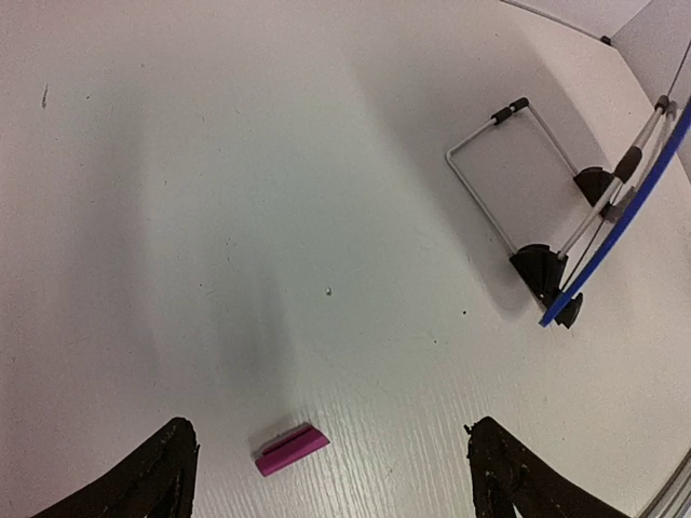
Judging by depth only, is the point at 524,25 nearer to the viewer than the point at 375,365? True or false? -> False
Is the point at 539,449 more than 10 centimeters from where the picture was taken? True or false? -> True
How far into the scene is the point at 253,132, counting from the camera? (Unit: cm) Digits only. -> 24.3
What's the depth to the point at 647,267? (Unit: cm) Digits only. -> 33.9
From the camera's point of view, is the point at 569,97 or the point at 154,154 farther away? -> point at 569,97
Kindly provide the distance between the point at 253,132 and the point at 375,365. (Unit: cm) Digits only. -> 17.5
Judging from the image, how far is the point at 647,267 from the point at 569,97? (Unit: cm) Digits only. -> 24.0
